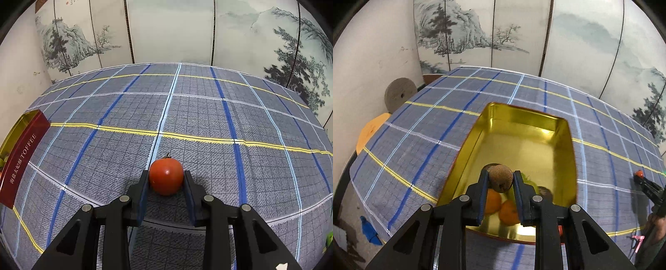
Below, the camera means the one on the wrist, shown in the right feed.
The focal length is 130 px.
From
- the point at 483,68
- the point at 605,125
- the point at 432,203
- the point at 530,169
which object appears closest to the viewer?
the point at 432,203

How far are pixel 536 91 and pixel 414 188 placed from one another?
45.1 cm

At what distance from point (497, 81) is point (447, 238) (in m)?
0.485

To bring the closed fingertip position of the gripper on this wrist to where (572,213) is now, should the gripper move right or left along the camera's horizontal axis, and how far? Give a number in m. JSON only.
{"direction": "right", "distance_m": 0.043}

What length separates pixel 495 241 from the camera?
0.458ft

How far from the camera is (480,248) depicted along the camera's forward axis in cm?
13.1

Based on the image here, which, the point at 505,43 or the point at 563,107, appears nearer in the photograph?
the point at 563,107

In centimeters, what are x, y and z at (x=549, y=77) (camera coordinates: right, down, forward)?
(35.2, -44.4, 77.1)

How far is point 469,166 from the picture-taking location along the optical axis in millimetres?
216

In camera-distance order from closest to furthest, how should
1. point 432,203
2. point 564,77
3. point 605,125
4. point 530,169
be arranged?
point 432,203 < point 530,169 < point 605,125 < point 564,77

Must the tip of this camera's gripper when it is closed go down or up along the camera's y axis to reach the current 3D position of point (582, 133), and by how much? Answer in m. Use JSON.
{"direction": "up", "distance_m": 0.054}

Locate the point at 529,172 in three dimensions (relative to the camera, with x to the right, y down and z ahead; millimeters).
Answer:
(53, 57, 217)

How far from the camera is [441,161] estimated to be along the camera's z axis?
0.722ft

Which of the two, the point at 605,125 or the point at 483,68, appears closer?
the point at 605,125

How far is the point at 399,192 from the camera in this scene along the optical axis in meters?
0.168

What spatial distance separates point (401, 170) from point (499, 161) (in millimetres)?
202

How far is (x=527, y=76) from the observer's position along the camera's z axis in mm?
505

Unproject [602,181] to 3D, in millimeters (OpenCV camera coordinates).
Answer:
(222, 90, 201)

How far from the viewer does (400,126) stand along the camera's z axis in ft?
0.894

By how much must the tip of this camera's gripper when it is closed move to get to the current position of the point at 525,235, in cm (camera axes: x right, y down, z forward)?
(3.8, 10.4, 1.6)

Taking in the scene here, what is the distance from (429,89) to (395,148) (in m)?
0.273

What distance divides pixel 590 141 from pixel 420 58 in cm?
181.1

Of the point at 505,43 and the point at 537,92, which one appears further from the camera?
the point at 505,43

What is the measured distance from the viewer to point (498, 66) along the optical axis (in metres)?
0.981

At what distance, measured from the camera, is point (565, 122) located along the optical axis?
0.794 ft

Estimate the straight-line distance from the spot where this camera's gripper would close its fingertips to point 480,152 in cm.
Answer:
11.3

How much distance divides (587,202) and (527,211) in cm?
19.6
